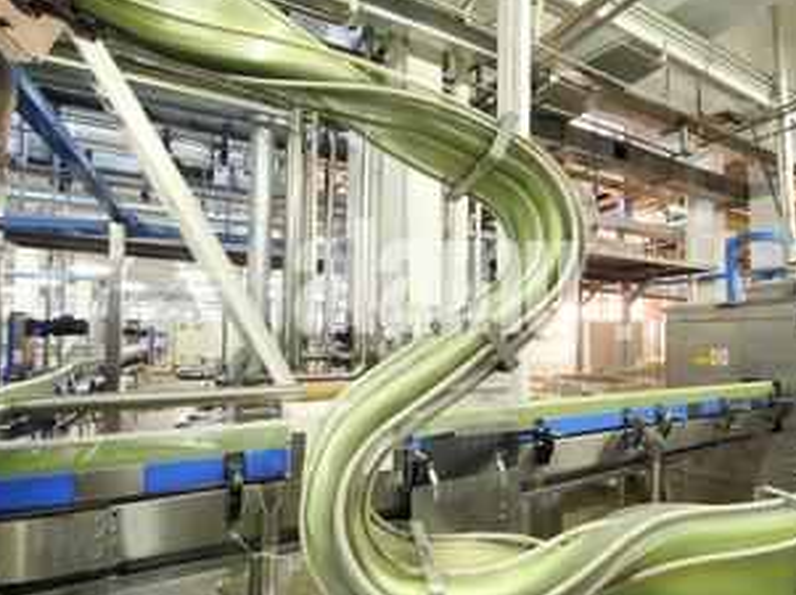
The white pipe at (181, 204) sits 7 ft from the camera.
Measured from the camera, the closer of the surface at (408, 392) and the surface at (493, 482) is the surface at (408, 392).
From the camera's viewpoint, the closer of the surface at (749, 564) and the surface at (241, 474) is the surface at (749, 564).
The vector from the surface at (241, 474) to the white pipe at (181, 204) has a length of 4 ft.
